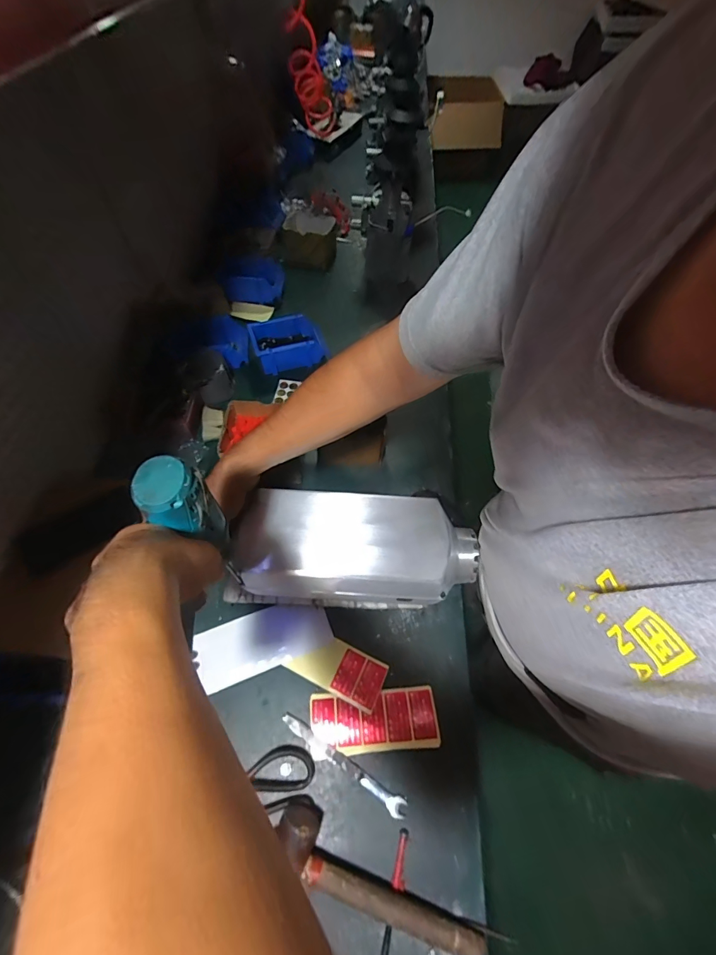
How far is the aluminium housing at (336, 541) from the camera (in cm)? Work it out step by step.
Opposite edges: (232, 545), (478, 556)
Real size parallel to the image plane ≈ 38.3 cm
Apparent size = √((478 - 232)² + (556 - 545)²) = 246 px
Focal length ≈ 380 px
Depth = focal length × real size / apparent size = 380 × 38.3 / 246 = 59.2 cm
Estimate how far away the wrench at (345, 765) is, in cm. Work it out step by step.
Opposite edges: (283, 721), (406, 814)
Real size parallel to the image plane ≈ 22.2 cm
Apparent size = √((406 - 283)² + (814 - 721)²) = 154 px
Depth = focal length × real size / apparent size = 380 × 22.2 / 154 = 54.8 cm
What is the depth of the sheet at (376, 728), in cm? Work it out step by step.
Opposite edges: (309, 726), (437, 716)
Real size parallel to the image plane ≈ 19.4 cm
Apparent size = √((437 - 309)² + (726 - 716)²) = 128 px
Depth = focal length × real size / apparent size = 380 × 19.4 / 128 = 57.6 cm
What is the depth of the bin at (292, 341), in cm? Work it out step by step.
Opposite edges: (252, 353), (323, 338)
Real size parallel to the image plane ≈ 18.0 cm
Apparent size = √((323 - 252)² + (353 - 338)²) = 73 px
Depth = focal length × real size / apparent size = 380 × 18.0 / 73 = 93.7 cm
